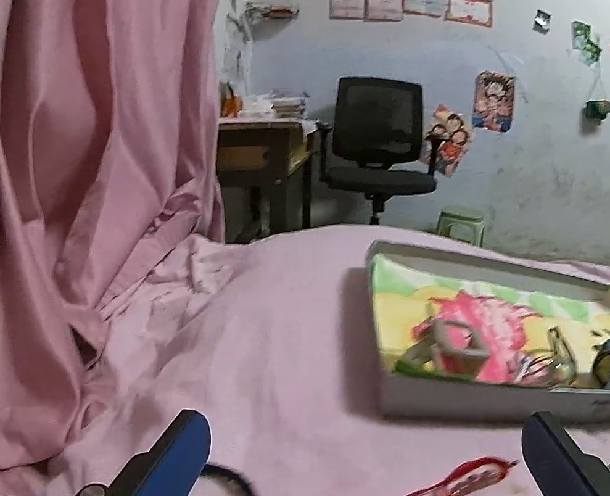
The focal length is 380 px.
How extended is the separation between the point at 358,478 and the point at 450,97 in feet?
7.217

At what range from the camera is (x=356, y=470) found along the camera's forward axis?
0.546 ft

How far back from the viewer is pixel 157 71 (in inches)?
27.85

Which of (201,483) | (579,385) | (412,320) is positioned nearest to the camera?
(201,483)

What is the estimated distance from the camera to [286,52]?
76.92 inches

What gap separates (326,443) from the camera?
0.612ft

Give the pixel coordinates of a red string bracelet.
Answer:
(452,487)

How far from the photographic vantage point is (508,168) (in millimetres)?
2039

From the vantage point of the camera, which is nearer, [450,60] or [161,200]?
[161,200]

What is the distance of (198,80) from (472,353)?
874 mm

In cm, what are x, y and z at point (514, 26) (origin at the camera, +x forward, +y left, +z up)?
(176.5, -116.8, 141.0)

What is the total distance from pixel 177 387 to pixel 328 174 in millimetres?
1531

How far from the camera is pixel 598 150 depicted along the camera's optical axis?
190.9 cm

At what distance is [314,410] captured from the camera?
213mm

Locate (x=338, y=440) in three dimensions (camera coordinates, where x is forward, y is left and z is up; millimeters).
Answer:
(189, -16, -105)

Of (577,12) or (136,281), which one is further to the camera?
(577,12)

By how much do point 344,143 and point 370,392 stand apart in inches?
69.40

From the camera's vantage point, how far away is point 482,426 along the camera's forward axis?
198mm
